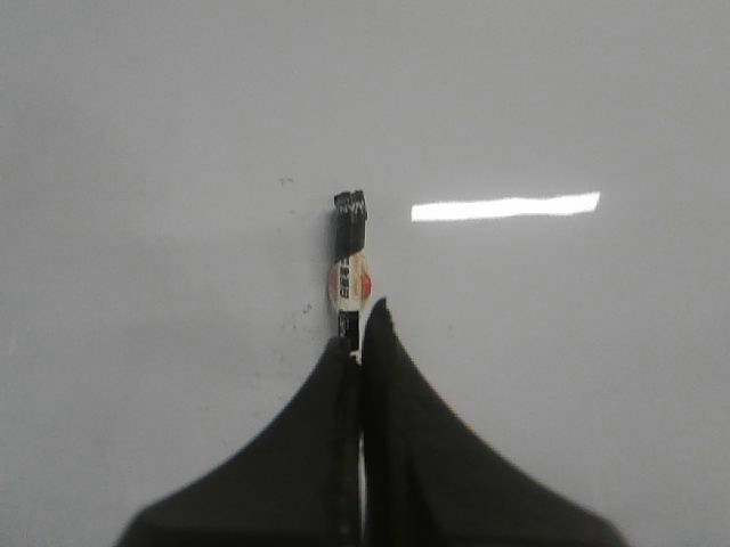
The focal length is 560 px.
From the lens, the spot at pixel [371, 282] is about 39 centimeters away.
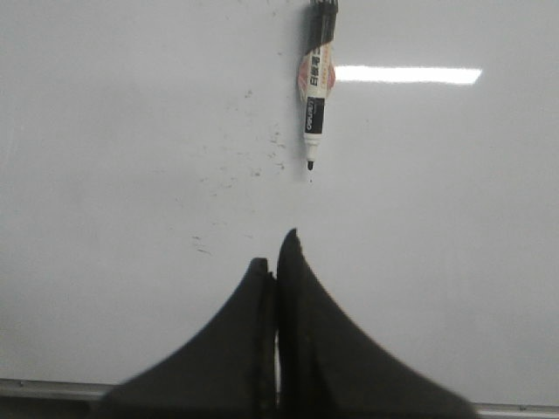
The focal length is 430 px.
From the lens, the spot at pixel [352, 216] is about 38 centimeters away.
